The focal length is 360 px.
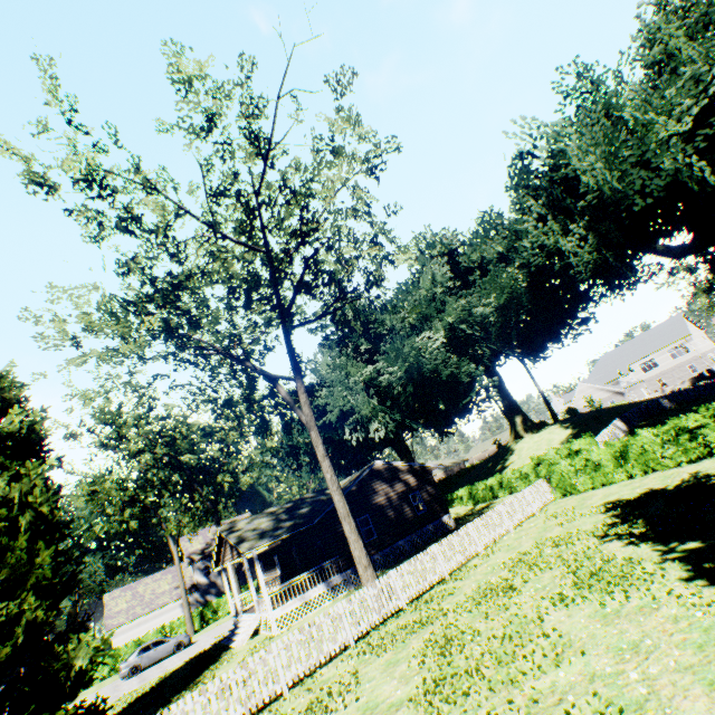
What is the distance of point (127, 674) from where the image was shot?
86.5 ft

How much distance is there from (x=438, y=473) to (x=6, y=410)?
222ft

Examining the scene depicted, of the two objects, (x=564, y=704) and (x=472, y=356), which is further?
(x=472, y=356)

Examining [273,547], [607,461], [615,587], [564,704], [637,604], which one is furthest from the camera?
[273,547]

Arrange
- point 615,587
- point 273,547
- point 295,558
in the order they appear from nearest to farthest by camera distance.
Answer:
point 615,587 → point 295,558 → point 273,547

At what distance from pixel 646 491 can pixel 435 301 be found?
29321 millimetres

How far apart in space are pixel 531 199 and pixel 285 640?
1200 inches

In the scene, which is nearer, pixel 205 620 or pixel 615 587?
pixel 615 587

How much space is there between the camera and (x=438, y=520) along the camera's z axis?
27.4 metres

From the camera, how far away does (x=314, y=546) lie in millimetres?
25594

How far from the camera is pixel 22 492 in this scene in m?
14.1

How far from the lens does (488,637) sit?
28.7ft

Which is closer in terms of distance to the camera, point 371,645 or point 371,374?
point 371,645

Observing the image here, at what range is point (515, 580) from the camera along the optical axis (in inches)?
454

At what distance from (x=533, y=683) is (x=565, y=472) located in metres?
16.2

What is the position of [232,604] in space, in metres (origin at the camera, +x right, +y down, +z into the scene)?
(-9.24, 18.36, 26.53)

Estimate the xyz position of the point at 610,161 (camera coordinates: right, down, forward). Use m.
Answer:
(12.29, -9.52, 17.36)

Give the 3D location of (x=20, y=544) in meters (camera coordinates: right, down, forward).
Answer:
(-12.40, 6.89, 13.16)

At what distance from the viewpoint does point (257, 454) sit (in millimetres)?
41156

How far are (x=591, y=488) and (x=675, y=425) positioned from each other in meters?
5.54

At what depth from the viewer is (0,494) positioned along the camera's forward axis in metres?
14.5

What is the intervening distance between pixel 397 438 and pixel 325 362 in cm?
1322

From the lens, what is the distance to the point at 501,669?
733cm
